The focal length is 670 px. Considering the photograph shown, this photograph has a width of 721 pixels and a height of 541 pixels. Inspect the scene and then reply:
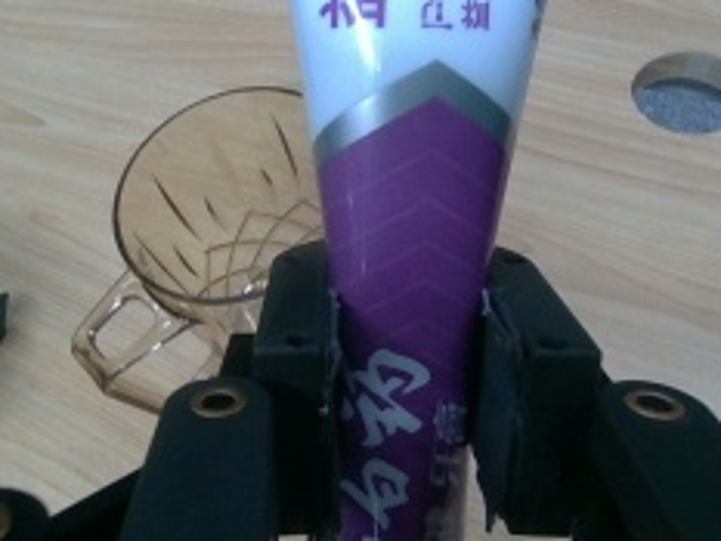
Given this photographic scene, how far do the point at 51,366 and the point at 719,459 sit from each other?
0.941 ft

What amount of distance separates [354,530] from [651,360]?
0.197 m

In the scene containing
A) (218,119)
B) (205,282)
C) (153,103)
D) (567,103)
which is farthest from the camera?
(153,103)

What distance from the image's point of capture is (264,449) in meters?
0.065

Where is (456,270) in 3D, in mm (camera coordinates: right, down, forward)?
(12, 0, 85)

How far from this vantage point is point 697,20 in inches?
13.08

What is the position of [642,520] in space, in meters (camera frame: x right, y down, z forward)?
(0.025, 0.023, 0.062)

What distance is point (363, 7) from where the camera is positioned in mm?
75

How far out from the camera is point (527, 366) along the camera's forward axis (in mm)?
76

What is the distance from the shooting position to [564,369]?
7.6cm

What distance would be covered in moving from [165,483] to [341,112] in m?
0.046

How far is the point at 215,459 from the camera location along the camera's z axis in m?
0.063

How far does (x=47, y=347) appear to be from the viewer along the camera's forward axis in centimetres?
29.8

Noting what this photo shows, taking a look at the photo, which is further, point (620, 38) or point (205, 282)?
point (620, 38)

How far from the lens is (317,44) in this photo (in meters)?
0.079

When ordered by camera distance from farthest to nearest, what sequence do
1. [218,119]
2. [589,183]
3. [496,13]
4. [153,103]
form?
1. [153,103]
2. [589,183]
3. [218,119]
4. [496,13]

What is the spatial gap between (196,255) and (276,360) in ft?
0.601

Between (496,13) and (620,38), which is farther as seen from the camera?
(620,38)

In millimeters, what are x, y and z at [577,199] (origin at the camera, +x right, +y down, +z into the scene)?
(93, -31, 294)

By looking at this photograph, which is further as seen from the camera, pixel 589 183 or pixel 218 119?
pixel 589 183

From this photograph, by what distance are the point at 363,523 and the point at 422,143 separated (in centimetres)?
5.1

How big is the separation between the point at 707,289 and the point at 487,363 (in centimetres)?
21.2

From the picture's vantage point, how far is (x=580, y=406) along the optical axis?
7.7cm
